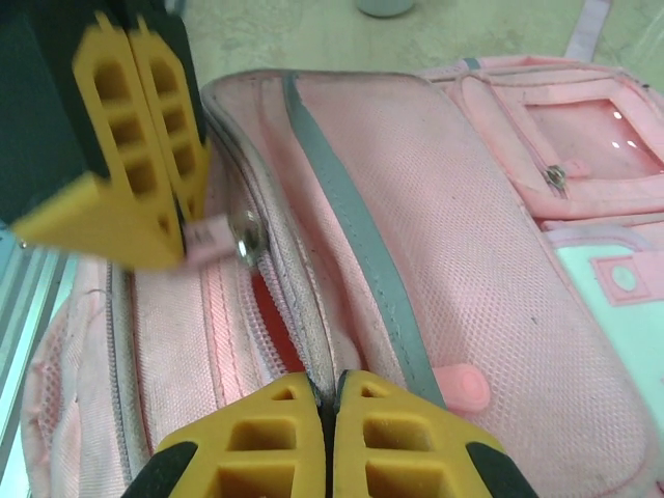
**Question:** What's the distance to the point at column 82, row 211 from the camera position?
Options: 3.8 in | 5.7 in
**Answer:** 3.8 in

**Question:** How far does the point at column 463, row 253 lie from the point of view of this shot?
Options: 3.8 in | 1.5 in | 6.1 in | 2.4 in
**Answer:** 6.1 in

**Question:** Is the point at column 299, row 18 more distant from the camera than 45 in?
Options: No | Yes
**Answer:** No

